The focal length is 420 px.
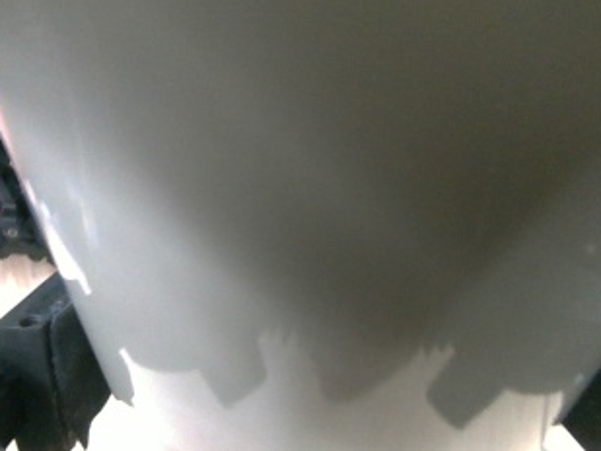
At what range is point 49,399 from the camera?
6.3cm

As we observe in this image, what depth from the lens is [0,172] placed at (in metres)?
0.242

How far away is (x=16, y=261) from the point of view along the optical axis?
0.986 feet

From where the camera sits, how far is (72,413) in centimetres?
6.6

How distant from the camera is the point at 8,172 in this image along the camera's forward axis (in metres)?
0.245

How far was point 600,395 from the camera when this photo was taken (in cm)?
7.1
